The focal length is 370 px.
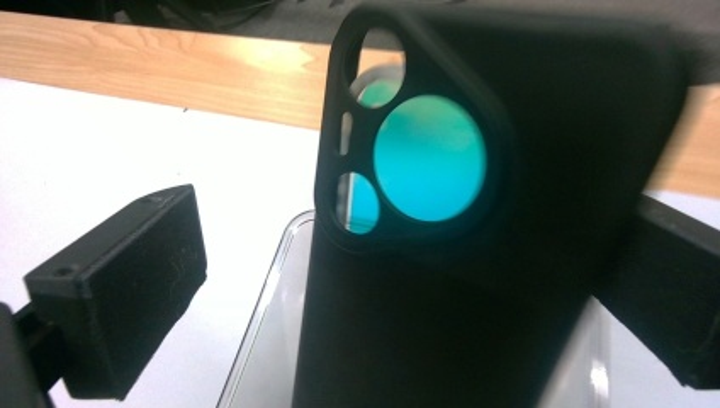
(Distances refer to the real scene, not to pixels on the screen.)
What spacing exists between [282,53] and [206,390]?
259 millimetres

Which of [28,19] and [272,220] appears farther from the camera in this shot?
[28,19]

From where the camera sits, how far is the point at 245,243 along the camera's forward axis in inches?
8.24

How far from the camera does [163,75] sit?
326 millimetres

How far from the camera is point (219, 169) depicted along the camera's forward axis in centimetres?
23.8

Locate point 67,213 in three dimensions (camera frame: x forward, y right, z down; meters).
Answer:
(0.241, -0.192, 0.006)

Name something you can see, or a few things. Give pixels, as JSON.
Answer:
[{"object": "black phone case", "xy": [442, 281]}]

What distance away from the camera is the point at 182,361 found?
0.602 ft

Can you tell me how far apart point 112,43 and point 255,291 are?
1.067 ft

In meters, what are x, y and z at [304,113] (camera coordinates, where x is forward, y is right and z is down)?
(0.279, -0.041, -0.068)

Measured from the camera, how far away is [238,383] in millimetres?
174

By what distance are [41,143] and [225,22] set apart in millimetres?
1181

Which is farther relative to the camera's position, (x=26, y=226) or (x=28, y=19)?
(x=28, y=19)

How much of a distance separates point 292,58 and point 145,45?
0.158m

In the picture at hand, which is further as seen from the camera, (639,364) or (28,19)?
(28,19)

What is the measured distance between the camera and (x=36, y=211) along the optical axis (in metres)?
0.245

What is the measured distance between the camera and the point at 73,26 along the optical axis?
38.8cm

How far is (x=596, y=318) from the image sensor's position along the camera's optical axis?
0.529ft
